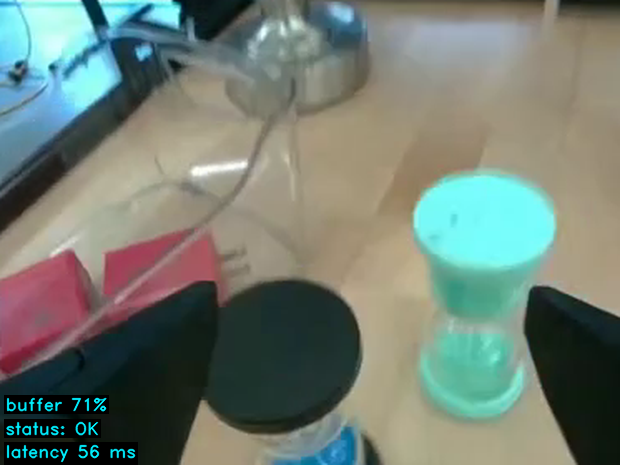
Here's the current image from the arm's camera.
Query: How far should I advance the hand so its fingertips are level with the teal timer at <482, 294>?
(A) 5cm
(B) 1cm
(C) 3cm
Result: (A) 5cm
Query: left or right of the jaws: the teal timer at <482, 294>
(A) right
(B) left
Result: (A) right
